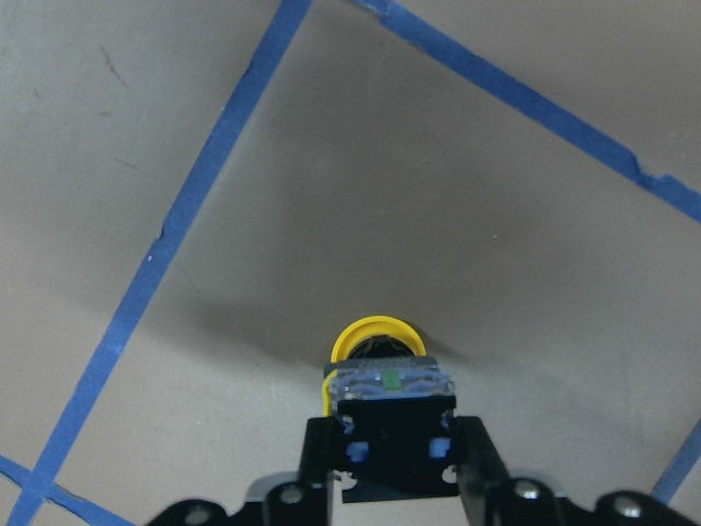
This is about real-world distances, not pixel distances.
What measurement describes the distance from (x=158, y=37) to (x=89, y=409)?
15.4cm

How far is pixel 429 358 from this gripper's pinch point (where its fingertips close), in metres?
0.030

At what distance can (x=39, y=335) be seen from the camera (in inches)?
8.27

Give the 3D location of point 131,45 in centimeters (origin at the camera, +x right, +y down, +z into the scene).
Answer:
(-8.6, -8.5, 19.7)

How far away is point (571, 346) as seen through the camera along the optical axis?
0.214 m

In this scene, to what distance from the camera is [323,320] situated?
21.1cm

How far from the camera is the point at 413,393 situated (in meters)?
0.144

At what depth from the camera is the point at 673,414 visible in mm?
218

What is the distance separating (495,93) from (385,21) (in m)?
0.052

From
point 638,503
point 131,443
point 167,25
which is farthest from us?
point 131,443

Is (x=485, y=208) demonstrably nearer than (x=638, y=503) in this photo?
No

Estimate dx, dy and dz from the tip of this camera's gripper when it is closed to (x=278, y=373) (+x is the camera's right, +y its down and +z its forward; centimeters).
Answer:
(-4.4, -1.2, 5.3)

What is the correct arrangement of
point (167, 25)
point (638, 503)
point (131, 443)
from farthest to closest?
point (131, 443) > point (167, 25) > point (638, 503)

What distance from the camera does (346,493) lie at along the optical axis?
142 millimetres

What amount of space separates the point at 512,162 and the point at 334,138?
2.83 inches

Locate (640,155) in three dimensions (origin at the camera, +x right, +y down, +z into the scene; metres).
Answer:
(0.116, -0.044, 0.205)

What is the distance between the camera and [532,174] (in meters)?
0.205

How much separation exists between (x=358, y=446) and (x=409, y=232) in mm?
94

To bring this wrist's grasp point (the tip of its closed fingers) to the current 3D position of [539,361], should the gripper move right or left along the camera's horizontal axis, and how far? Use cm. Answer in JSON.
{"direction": "right", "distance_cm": 6.6}

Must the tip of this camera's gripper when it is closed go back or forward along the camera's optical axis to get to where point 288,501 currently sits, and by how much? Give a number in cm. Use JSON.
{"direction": "back", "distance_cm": 5.1}

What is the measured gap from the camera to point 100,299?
0.209m

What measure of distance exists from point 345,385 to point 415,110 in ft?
0.371

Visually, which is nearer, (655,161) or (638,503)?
(638,503)

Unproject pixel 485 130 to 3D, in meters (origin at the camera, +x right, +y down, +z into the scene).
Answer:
(0.053, -0.053, 0.203)

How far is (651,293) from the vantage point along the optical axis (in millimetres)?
212

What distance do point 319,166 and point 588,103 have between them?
11.0cm
